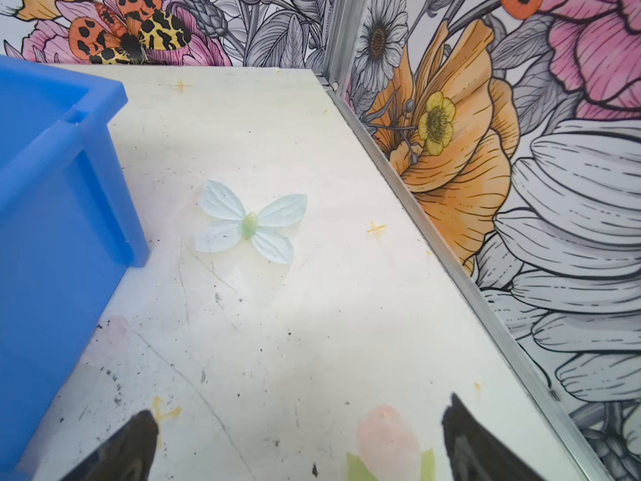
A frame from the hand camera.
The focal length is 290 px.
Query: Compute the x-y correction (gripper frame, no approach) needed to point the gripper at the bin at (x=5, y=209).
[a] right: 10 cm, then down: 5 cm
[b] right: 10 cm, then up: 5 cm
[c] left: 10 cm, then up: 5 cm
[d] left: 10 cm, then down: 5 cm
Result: [c]
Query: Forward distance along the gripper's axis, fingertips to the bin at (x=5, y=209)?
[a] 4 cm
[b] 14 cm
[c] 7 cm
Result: [a]
